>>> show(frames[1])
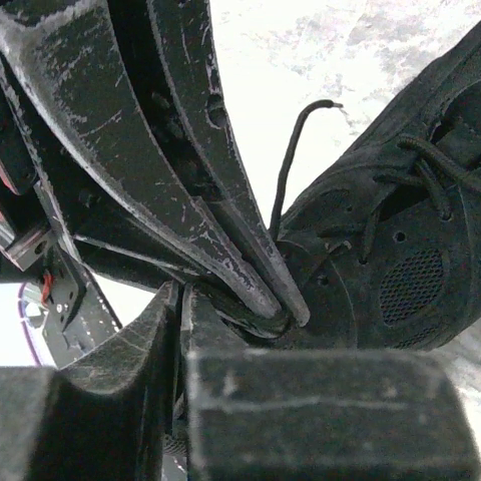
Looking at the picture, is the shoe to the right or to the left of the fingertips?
Right.
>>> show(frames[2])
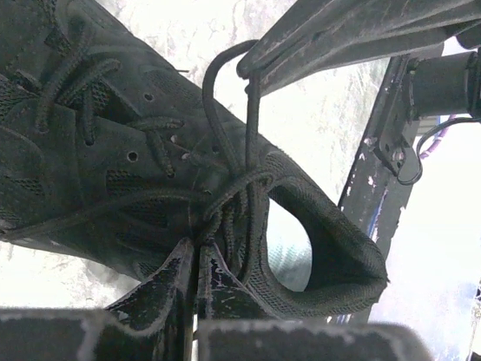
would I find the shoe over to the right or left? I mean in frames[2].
Left.
